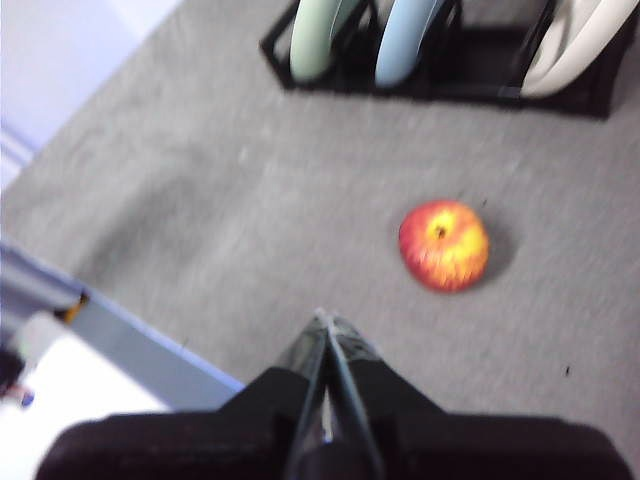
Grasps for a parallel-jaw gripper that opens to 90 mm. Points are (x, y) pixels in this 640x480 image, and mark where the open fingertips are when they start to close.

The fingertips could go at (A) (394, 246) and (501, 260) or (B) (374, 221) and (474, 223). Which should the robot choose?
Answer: A

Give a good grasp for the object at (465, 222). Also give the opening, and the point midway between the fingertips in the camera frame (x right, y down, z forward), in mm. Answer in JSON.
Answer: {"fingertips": [[392, 266], [500, 237]], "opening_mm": 90, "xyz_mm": [98, 12, 376]}

